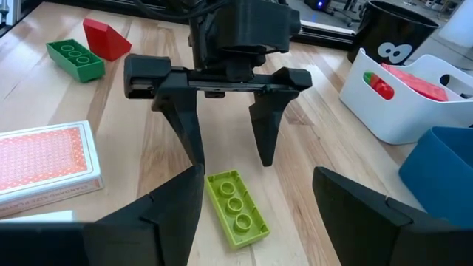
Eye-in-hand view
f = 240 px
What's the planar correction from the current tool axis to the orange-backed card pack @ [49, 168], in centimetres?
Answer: Shift 15.0 centimetres to the left and 3.1 centimetres down.
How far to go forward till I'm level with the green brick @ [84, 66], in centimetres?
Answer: The green brick @ [84, 66] is 18.4 centimetres ahead.
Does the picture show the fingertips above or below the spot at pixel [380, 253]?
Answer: The fingertips appear above the spot at pixel [380, 253] in the picture.
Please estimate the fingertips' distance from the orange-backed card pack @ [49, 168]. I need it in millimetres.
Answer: 165 millimetres away.
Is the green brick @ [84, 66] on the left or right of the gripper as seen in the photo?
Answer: Left, judging by the image.
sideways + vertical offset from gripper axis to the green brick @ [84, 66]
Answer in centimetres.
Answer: The alignment correction needed for the green brick @ [84, 66] in the gripper's own frame is 18.3 centimetres to the left and 3.3 centimetres up.
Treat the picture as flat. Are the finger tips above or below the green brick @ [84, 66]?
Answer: In the picture, the finger tips are below the green brick @ [84, 66].
